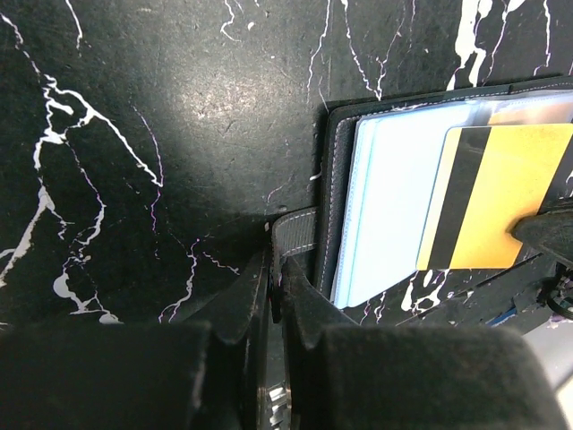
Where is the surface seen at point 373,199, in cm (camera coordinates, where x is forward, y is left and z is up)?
(14.8, -3.9, 0.8)

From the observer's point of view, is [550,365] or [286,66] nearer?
[286,66]

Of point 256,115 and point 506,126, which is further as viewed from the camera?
point 506,126

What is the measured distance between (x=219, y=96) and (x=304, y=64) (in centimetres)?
3.1

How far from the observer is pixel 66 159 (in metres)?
0.098

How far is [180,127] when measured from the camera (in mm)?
108

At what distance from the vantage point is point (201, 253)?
13.5 centimetres

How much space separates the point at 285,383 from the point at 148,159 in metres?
0.161

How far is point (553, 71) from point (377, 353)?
21.6 centimetres

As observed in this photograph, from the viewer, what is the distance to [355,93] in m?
0.131

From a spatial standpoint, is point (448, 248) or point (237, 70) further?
point (448, 248)

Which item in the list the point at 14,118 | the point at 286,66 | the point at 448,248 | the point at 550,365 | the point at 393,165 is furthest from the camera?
the point at 550,365

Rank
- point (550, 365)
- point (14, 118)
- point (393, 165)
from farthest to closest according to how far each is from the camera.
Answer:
point (550, 365), point (393, 165), point (14, 118)

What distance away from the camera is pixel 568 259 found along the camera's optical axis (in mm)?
168

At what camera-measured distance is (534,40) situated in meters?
0.161

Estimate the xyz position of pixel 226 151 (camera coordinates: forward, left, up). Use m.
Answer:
(0.119, 0.018, 0.022)

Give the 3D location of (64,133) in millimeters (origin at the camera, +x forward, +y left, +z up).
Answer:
(95, 59, 23)

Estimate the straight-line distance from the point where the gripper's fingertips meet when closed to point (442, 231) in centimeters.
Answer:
9.1

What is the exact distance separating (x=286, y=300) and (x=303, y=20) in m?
0.085

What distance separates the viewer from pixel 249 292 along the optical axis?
101mm

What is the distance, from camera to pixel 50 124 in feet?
0.302

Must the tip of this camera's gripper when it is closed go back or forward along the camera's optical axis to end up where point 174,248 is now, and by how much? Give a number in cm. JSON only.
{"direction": "back", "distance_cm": 2.1}

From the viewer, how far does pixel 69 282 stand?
11.6 centimetres

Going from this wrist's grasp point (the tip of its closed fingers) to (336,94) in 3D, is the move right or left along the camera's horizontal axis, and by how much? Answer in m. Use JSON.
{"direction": "right", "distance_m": 0.022}

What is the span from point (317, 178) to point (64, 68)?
0.091 m

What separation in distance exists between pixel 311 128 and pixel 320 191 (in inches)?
1.07

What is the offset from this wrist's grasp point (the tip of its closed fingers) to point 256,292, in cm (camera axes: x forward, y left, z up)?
(-4.8, 0.5, -0.3)
